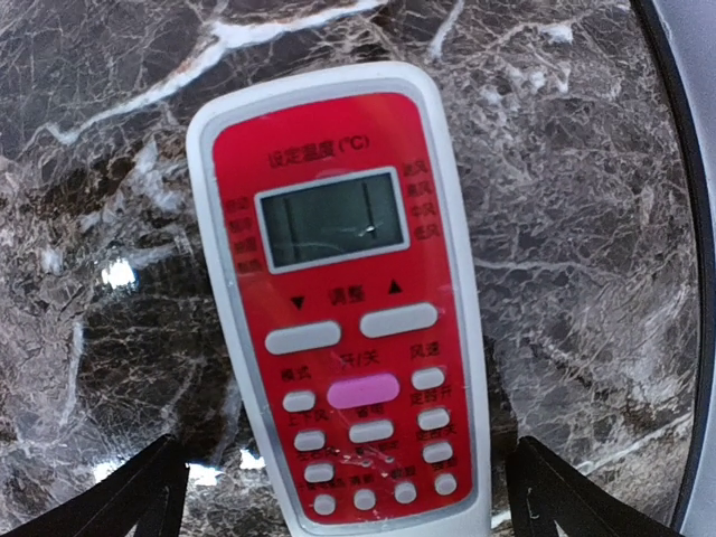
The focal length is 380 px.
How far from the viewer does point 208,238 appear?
0.07 m

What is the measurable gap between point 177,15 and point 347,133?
64 mm

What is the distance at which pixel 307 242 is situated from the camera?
0.07 meters

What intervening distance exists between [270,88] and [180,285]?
52mm

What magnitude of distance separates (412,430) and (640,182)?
0.306ft

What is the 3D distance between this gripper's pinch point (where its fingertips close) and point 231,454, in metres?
0.03

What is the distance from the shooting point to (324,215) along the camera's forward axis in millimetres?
72

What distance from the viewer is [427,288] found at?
0.244ft

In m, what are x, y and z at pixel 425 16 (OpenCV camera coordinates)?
(0.020, -0.064, 0.082)

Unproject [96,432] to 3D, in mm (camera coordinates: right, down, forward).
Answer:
(-79, 51, 96)

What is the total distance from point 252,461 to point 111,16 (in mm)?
135

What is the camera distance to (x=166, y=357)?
0.09 metres

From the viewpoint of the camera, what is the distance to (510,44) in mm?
82

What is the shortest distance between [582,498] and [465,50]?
0.350 feet

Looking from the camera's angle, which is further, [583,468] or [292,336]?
[583,468]

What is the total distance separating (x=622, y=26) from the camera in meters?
0.08

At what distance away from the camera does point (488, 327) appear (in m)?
0.09

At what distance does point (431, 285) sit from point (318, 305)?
23mm

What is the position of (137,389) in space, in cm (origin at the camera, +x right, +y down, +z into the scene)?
(-5.9, 3.4, 9.4)

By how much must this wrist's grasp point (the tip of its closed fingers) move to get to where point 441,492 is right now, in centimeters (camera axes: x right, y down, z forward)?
(2.3, 0.3, -1.3)

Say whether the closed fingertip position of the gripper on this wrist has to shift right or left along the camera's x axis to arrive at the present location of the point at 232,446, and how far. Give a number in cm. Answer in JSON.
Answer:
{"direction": "left", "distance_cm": 3.2}

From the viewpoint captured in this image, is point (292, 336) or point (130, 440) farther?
point (130, 440)

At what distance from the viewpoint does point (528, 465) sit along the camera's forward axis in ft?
0.27

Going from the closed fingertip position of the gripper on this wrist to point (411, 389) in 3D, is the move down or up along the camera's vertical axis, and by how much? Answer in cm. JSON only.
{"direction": "up", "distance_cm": 2.7}
